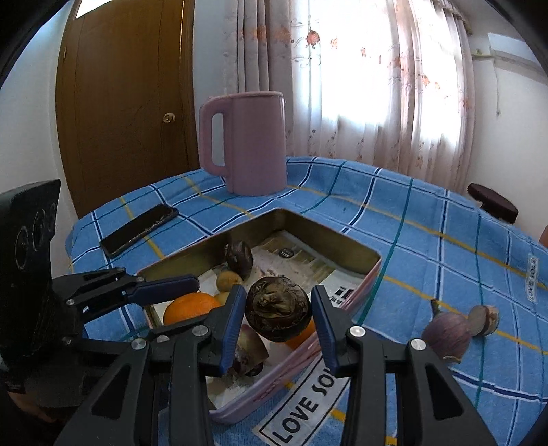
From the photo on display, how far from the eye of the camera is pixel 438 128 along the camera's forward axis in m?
1.222

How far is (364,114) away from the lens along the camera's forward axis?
3.357 ft

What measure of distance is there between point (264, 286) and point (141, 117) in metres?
1.085

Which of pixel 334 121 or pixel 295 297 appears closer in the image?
pixel 295 297

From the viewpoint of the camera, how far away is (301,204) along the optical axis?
0.386 metres

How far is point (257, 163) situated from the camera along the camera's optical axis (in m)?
0.400

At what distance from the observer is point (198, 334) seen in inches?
2.91

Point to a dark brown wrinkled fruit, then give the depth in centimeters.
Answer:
(277, 312), 10.8 centimeters

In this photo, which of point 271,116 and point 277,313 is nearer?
point 277,313

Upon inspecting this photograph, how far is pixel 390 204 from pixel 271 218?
9.20 inches

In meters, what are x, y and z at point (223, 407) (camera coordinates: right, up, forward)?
(-0.028, -0.091, 0.082)

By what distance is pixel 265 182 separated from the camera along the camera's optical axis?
1.383ft

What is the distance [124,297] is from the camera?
123 mm

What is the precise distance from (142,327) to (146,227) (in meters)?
0.205

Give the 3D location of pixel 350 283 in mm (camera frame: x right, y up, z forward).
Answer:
(79, -51, 211)

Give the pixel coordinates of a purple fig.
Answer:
(445, 338)

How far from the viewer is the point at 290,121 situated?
0.941m

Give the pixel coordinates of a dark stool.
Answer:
(492, 208)

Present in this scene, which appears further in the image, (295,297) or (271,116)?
(271,116)

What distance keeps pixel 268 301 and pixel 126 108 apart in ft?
3.648
